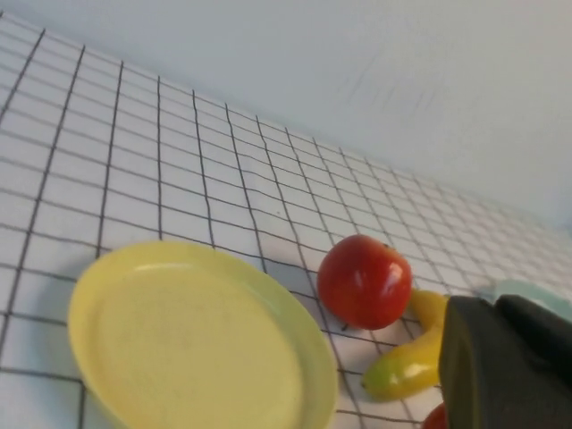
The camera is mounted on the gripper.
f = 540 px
Measured from the camera, the farther of the surface at column 189, row 293 and the surface at column 465, row 267 is the surface at column 465, row 267.
Of the surface at column 200, row 298 and the surface at column 450, row 306, the camera is closer to the surface at column 450, row 306.
The camera is separated from the surface at column 276, row 111 by 74.2 cm.
Of the surface at column 277, row 285 and the surface at column 287, row 56, nearest the camera position is the surface at column 277, row 285.
